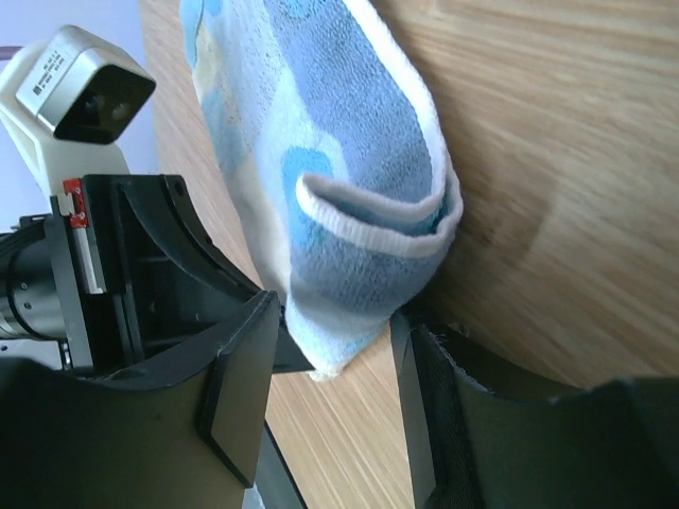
### Checking: how far is pixel (317, 53) from my camera right now? A rough figure will do.
0.15 m.

### What's the straight distance from pixel (563, 242) over to pixel (636, 97)? A rough figure will do.
0.03 m.

### Depth estimate for pixel (245, 211), please. A rough figure will do.
0.23 m.

